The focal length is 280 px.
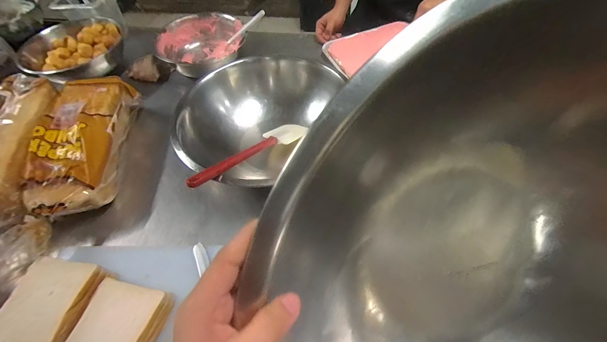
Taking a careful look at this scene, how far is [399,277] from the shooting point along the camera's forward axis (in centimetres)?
33.0

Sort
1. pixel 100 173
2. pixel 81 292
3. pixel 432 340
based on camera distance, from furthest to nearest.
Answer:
pixel 100 173 > pixel 81 292 > pixel 432 340

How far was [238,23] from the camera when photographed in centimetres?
89.9

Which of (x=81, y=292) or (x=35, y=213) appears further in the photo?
(x=35, y=213)

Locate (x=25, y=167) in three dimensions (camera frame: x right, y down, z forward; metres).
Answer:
(-0.523, -0.007, 0.522)

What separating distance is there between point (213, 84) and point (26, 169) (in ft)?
1.29

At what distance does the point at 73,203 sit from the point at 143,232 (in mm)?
135

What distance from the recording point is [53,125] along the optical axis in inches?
23.93

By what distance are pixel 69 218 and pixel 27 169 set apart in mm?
121

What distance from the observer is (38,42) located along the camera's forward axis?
0.80m

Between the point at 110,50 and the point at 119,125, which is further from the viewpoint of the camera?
the point at 110,50

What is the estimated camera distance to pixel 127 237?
56.4 centimetres

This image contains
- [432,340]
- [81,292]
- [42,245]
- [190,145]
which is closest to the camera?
[432,340]

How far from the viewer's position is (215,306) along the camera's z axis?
5.85 inches

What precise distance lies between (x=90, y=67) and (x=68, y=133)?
290 mm

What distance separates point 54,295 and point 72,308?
39 mm

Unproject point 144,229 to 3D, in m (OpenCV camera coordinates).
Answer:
(-0.329, 0.120, 0.575)

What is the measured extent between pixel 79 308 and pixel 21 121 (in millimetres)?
423

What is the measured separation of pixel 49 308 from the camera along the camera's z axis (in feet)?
1.40

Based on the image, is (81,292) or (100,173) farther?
(100,173)

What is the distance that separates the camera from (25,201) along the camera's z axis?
51.7cm

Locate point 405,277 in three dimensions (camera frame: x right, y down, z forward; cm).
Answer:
(12.1, 12.6, 33.1)

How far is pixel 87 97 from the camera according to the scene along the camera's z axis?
25.51 inches
